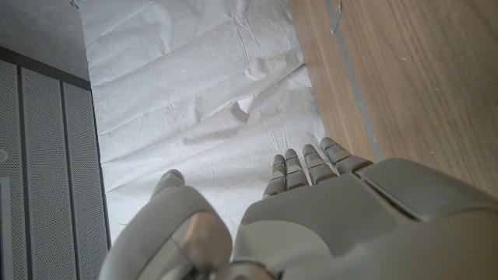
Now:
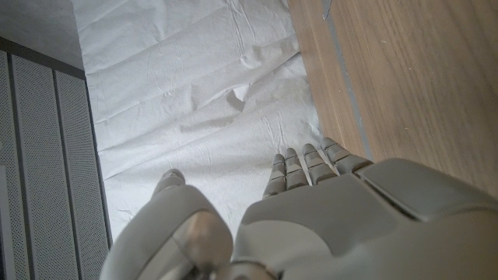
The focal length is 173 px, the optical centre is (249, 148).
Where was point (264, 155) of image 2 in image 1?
[269, 168]
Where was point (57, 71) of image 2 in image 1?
[64, 83]
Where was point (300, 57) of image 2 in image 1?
[305, 69]
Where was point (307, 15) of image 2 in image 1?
[313, 28]
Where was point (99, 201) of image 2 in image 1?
[102, 212]
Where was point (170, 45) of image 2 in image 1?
[175, 58]
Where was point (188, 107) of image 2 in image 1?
[192, 119]
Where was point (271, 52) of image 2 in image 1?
[275, 64]
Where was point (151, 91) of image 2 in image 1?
[155, 103]
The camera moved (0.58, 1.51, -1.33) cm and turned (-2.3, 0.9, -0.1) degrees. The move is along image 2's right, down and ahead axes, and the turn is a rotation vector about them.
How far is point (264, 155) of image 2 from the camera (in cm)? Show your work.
Match in image 1: (269, 168)
Lens distortion: small
Without the rotation = (269, 168) rotated by (2.3, -0.9, 0.1) degrees = (266, 161)
Shift in y = 161 - 155 = 6 px, too small to triangulate
Estimated depth ≈ 58.9 cm
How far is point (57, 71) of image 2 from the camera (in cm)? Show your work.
Match in image 1: (64, 83)
Lens distortion: small, but non-square pixels can throw off triangulation
Estimated depth ≈ 117.9 cm
